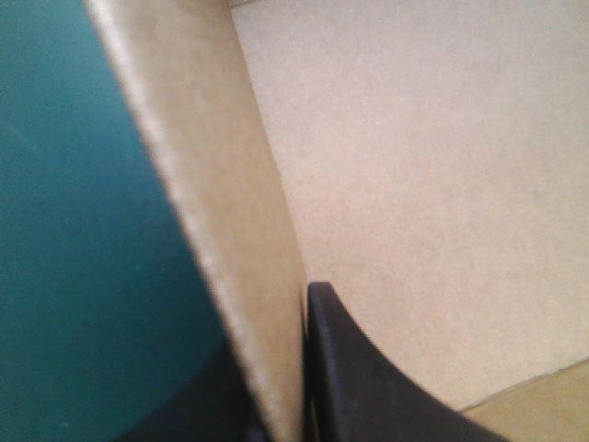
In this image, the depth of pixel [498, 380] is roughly 0.210 m.
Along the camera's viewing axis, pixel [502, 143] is 0.203 m out.
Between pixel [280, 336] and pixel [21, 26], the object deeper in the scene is pixel [21, 26].
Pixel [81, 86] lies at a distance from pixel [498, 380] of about 0.219 m.
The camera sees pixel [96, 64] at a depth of 0.178 m.
